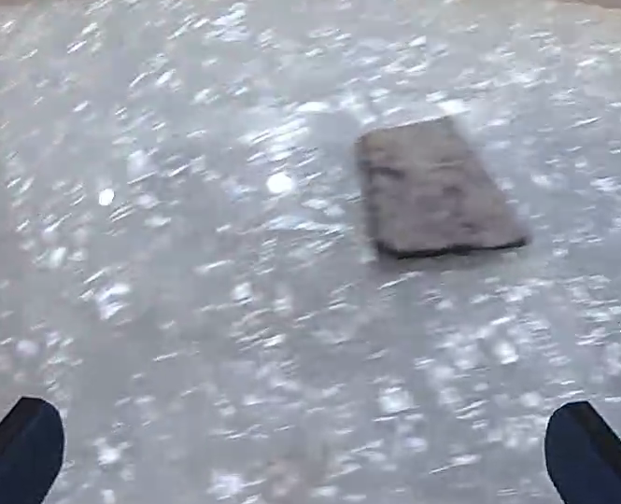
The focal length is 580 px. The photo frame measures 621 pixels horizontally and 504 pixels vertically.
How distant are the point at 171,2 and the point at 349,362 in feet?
1.010

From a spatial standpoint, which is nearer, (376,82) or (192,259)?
(192,259)

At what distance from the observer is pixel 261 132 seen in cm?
34.6

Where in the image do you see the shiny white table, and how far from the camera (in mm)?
[199, 356], 272 mm

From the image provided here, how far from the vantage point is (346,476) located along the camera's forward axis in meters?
0.248

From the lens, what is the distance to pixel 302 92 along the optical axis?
36.5cm

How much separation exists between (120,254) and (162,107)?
10.8 centimetres

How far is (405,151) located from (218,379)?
0.562 feet

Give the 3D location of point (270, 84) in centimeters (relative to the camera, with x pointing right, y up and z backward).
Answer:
(-2.6, 11.1, -36.7)

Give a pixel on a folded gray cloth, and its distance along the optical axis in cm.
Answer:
[439, 190], 32.2 cm

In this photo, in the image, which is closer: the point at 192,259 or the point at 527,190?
the point at 192,259

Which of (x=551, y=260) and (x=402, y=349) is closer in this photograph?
(x=402, y=349)

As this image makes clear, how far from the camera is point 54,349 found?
26.7 cm

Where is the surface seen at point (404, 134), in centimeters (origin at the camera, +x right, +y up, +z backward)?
(5.8, 7.1, -34.2)

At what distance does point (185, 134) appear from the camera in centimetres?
34.1

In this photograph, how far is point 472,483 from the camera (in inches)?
9.82

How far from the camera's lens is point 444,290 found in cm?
30.0

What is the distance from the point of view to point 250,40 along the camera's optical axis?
15.31 inches

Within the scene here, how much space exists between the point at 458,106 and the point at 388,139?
69mm
